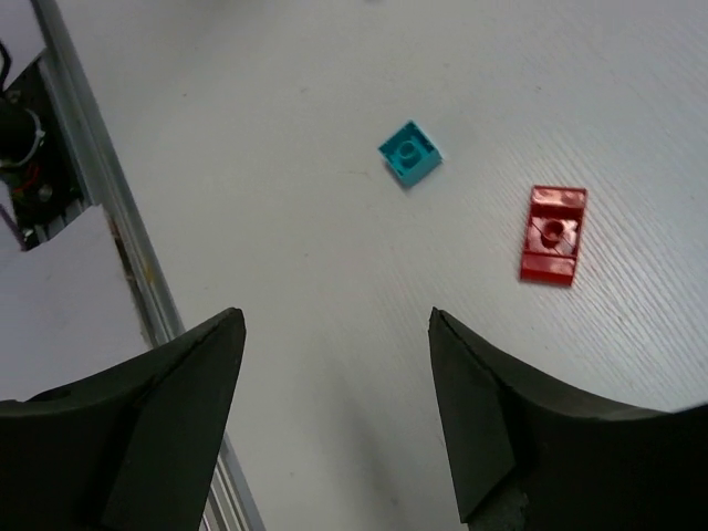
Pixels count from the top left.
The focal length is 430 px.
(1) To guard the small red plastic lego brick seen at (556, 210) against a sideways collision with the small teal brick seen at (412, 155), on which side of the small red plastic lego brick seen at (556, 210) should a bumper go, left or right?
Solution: Left
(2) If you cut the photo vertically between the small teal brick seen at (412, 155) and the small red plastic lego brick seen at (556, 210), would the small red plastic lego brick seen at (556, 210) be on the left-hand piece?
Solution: No
